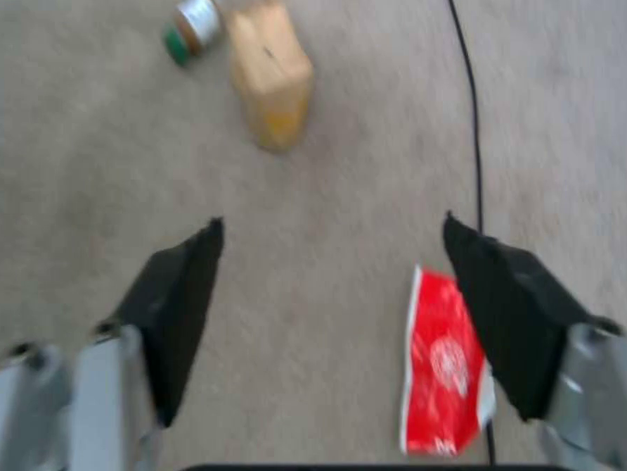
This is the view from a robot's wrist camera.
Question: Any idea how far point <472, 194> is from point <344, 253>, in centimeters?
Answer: I'd say 20.9 cm.

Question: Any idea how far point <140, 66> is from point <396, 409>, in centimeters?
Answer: I'd say 55.3 cm.

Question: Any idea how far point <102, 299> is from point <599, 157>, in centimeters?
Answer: I'd say 75.0 cm.

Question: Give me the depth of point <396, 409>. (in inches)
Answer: It's roughly 16.3 in from the lens.

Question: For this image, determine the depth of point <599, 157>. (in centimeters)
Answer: Roughly 55.1 cm.

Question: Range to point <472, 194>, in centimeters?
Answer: It's roughly 51.9 cm from the lens.

